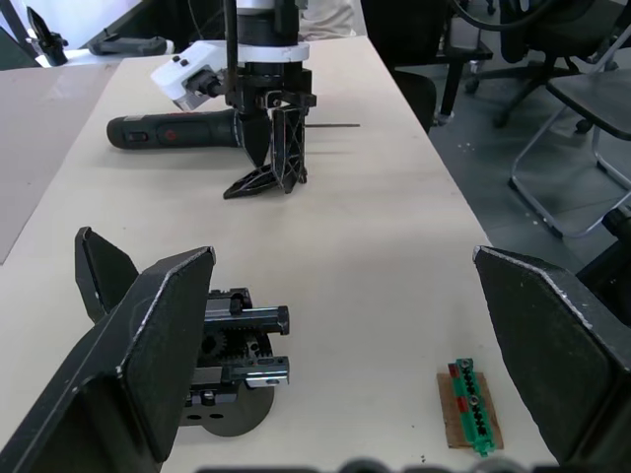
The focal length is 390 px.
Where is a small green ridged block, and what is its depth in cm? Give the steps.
Position in the image: (474, 416)
Edges: (459, 411), (484, 404)
Span in the image = sqrt((484 - 459)^2 + (411 - 404)^2) = 26 px
Real span: about 1.4 cm
Depth = focal length * real span / span in the image = 390 * 1.4 / 26 = 21.0 cm
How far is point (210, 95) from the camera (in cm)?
31.9
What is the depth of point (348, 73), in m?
0.54
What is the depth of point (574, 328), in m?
0.07
